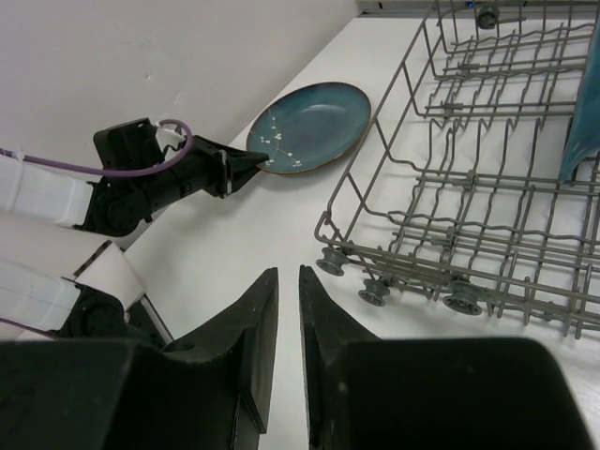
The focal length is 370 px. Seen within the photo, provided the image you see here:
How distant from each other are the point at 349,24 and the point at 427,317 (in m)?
0.677

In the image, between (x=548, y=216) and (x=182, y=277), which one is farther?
(x=182, y=277)

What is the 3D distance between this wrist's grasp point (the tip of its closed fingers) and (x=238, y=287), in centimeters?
37.7

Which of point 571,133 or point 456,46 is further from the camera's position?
point 456,46

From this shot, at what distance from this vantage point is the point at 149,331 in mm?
526

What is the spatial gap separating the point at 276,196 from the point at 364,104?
196mm

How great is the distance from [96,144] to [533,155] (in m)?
0.503

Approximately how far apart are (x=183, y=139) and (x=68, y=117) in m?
0.216

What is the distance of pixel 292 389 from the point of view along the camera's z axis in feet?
1.281

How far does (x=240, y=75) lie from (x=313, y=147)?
0.264 meters

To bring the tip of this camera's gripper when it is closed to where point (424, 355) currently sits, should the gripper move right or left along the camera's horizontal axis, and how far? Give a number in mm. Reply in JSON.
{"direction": "right", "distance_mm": 16}

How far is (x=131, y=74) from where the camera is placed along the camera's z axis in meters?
0.626

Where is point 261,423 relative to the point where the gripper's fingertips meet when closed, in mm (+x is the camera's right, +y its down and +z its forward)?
(-5, 32, -53)

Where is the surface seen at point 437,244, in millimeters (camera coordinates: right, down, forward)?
(147, 18, 403)

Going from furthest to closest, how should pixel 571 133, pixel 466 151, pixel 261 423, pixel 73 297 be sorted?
pixel 466 151, pixel 73 297, pixel 571 133, pixel 261 423

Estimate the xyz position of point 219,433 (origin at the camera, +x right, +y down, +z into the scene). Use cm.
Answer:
(-1.4, 3.5, 6.2)

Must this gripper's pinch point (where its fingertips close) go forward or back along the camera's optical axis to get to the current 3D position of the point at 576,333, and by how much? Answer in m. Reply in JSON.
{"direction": "forward", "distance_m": 0.151}

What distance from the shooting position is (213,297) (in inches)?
20.52

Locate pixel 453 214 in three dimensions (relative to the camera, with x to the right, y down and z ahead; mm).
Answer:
(172, -15, 421)

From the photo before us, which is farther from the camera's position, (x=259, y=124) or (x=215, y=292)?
(x=259, y=124)

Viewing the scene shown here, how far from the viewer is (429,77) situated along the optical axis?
573 mm

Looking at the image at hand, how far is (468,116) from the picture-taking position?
489mm

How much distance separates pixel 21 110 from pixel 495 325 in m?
0.700

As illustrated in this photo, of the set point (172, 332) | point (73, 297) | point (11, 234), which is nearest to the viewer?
point (73, 297)

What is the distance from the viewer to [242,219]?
0.590 meters

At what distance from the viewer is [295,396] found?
38.5cm

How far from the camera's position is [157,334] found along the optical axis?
0.518 meters
